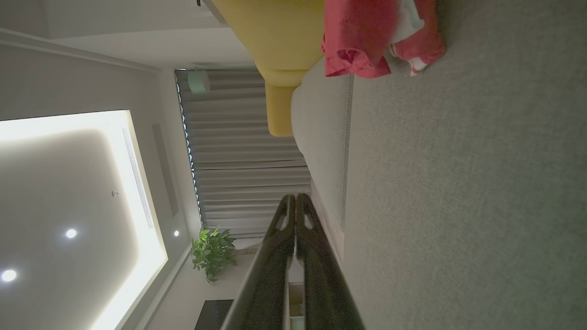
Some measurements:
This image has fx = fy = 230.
does the camera sit more than 7 metres from point (126,250)
1. No
2. Yes
Answer: 1
From the camera's point of view, is point (192,89) more than 1 metre away?
1. No
2. Yes
Answer: 2
Please identify which of point (206,31) and point (483,15) is nearest the camera.
1. point (206,31)
2. point (483,15)
Answer: 2
At what distance from the camera does point (265,145) appear?
1. 1.10 metres
2. 2.03 metres
3. 3.72 metres
Answer: 3
Let me know the depth of point (545,140).
1. 0.20 metres
2. 0.09 metres
Answer: 2
Work out how far point (114,216) is from the camera's viewpoint.
1. 6.44 metres
2. 2.56 metres
3. 4.06 metres
Answer: 2
I'd like to know the distance between point (545,140) and point (114,216).
1. 3.31 metres
2. 1.77 metres
Answer: 1
